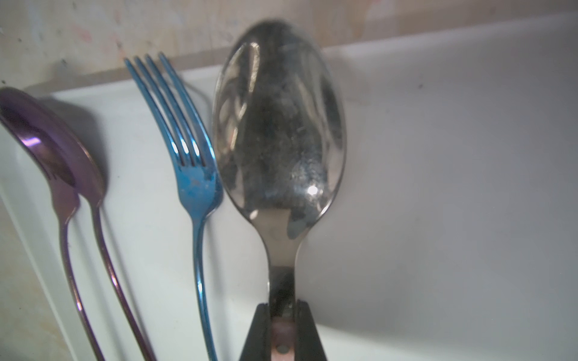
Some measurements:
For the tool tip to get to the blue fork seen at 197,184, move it 4.3 centimetres to the left, 4.9 centimetres up and 1.6 centimetres forward.
